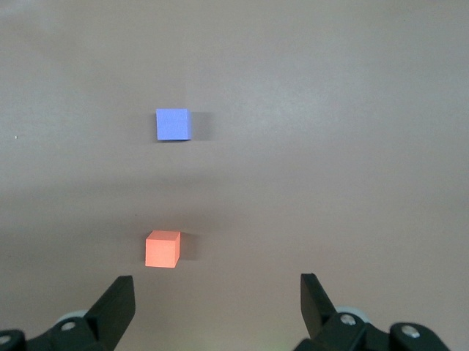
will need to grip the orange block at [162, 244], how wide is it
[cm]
About 6.8 cm.
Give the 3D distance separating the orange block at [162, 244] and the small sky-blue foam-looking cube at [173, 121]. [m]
About 0.253 m.
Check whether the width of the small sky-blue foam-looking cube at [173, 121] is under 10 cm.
Yes.
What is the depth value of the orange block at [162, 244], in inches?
About 23.1 in.
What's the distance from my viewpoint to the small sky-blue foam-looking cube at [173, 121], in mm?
About 551 mm.
